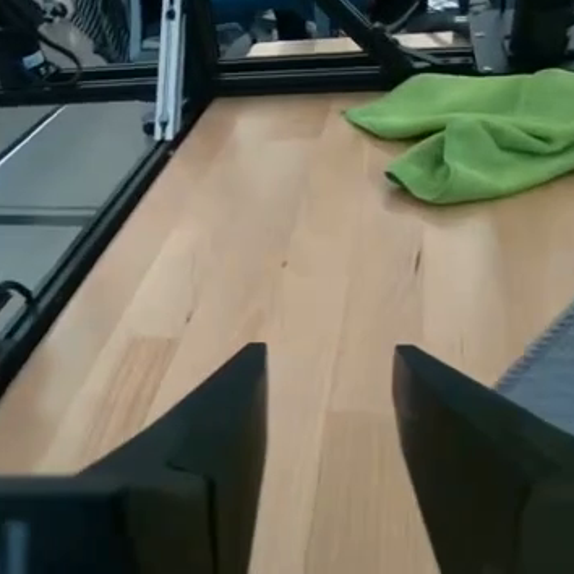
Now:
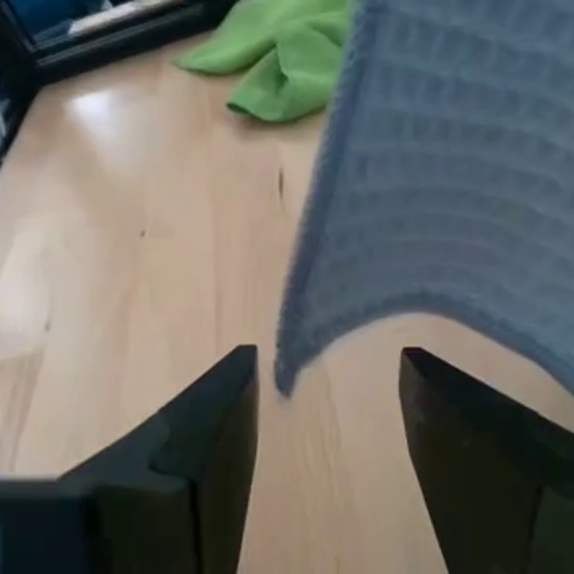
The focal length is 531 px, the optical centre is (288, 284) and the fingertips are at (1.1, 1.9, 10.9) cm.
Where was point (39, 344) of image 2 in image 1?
[178, 332]
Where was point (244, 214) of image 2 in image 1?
[377, 279]
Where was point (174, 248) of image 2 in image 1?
[308, 288]
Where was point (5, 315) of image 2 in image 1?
[153, 297]
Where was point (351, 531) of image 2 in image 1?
out of view
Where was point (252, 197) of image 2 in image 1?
[388, 265]
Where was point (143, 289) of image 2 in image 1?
[276, 314]
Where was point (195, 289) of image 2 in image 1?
[321, 330]
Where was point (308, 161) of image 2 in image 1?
[448, 249]
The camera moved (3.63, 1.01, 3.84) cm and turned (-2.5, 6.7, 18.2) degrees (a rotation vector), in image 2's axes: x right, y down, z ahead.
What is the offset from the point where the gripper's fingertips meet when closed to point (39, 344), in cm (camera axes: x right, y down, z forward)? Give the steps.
In image 1: (178, 332)
Lens distortion: small
With the camera's turn undone = (178, 332) rotated by (2.5, -6.7, -18.2) degrees = (131, 353)
Shift in x = 131 - 39 = 92 px
Pixels from centre = 131 - 288 = -157 px
Depth = (focal length * move right - pixels from centre * move ahead) / shift = (531 * 3.63 - (-157) * 3.84) / 92 = (1927.53 - (-602.88)) / 92 = 2530.41 / 92 = 27.5 cm
Right of the camera = (x - centre x) * depth / focal length = (39 - 288) * 27.5 / 531 = -12.9 cm
Down from the camera = (y - centre y) * depth / focal length = (344 - 284) * 27.5 / 531 = 3.1 cm
Offset = (right, down, depth) - fingertips = (-12.9, 3.1, 27.5) - (1.1, 1.9, 10.9) = (-14.0, 1.2, 16.6) cm
Would closing now pinch that exact spot? no
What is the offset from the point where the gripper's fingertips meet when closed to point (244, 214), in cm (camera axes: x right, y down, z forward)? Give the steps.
In image 1: (377, 279)
Lens distortion: small
With the camera's turn undone = (377, 279) rotated by (2.5, -6.7, -18.2) degrees = (306, 239)
Shift in x = 306 - 244 = 62 px
Pixels from centre = 306 - 288 = 18 px
Depth = (focal length * move right - pixels from centre * move ahead) / shift = (531 * 3.63 - 18 * 3.84) / 62 = (1927.53 - 69.12) / 62 = 1858.41 / 62 = 30.0 cm
Right of the camera = (x - centre x) * depth / focal length = (244 - 288) * 30.0 / 531 = -2.5 cm
Down from the camera = (y - centre y) * depth / focal length = (214 - 284) * 30.0 / 531 = -4.0 cm
Offset = (right, down, depth) - fingertips = (-2.5, -4.0, 30.0) - (1.1, 1.9, 10.9) = (-3.6, -5.9, 19.1) cm
Would closing now pinch that exact spot? no
